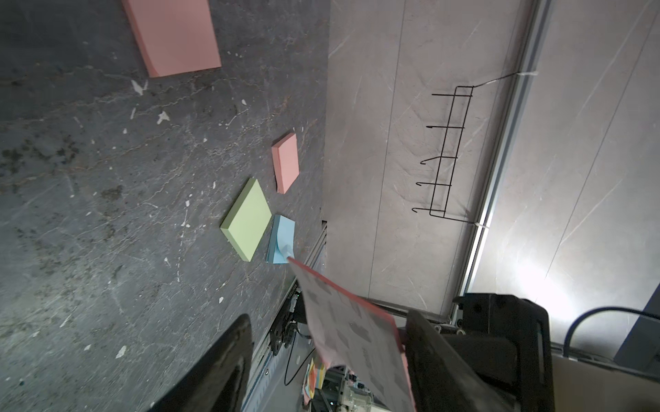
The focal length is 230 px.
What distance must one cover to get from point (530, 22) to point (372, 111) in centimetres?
38.3

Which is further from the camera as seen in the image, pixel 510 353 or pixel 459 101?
pixel 459 101

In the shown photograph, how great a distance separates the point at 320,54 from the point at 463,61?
0.359m

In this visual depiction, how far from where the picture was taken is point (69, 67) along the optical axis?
4.81 inches

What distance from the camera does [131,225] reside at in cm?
16.5

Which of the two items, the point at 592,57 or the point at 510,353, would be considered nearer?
the point at 510,353

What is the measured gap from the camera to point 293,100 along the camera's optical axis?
41.4 centimetres

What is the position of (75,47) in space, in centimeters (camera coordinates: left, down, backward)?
(13.6, -7.5, -12.3)

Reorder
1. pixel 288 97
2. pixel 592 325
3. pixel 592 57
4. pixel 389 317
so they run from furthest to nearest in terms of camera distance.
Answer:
pixel 592 325 → pixel 592 57 → pixel 288 97 → pixel 389 317

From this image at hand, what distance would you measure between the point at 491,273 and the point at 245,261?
2.474ft

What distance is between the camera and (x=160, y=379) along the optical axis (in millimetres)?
207

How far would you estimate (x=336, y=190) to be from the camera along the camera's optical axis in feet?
2.542

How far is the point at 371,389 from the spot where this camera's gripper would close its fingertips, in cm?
6.0

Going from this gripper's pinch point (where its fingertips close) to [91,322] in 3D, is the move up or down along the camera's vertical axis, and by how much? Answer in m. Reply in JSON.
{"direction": "down", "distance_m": 0.026}

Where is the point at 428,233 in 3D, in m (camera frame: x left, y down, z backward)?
(-0.319, 0.111, -0.737)

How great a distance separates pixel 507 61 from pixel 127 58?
725 millimetres

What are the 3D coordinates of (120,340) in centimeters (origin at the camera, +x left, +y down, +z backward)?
(15.2, 9.8, -16.8)

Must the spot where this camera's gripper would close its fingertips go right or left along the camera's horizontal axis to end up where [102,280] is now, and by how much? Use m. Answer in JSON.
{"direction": "left", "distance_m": 0.149}

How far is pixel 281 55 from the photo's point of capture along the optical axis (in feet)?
1.153

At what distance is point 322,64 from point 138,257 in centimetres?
52.9

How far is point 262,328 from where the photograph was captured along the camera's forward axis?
15.83 inches

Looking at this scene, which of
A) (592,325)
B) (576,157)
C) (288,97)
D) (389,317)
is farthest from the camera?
(592,325)

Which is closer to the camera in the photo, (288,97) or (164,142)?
(164,142)

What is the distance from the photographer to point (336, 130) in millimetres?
713

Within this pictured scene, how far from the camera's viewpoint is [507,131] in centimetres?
57.2

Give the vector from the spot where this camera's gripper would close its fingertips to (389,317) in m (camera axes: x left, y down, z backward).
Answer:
(-0.027, 0.000, -0.007)

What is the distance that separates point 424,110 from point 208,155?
0.585 metres
